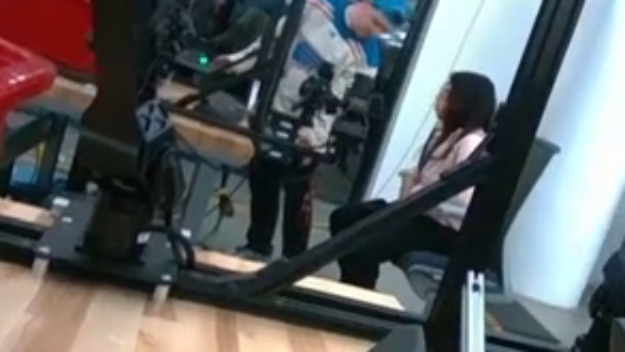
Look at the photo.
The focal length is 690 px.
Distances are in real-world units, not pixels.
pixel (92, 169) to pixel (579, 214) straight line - 4.643 meters
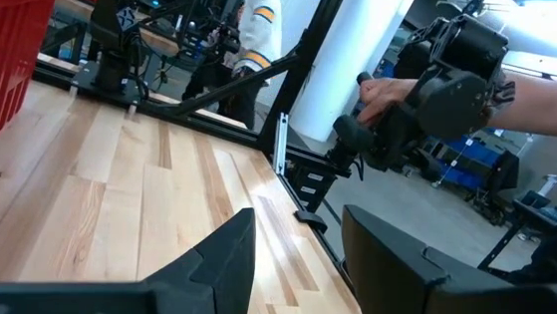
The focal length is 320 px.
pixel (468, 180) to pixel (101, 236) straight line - 5.970 meters
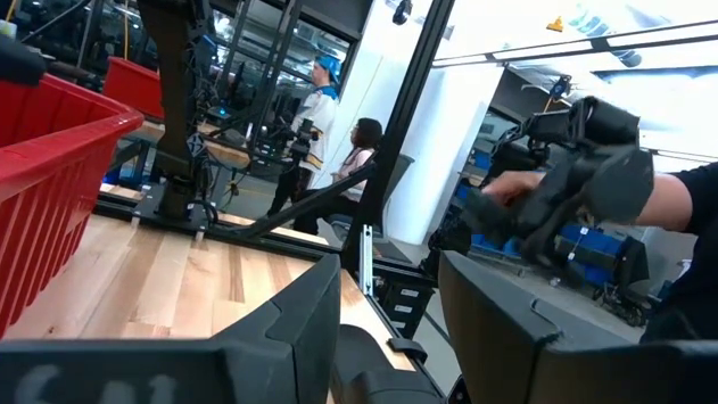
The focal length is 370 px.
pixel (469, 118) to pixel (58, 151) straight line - 5.176 meters
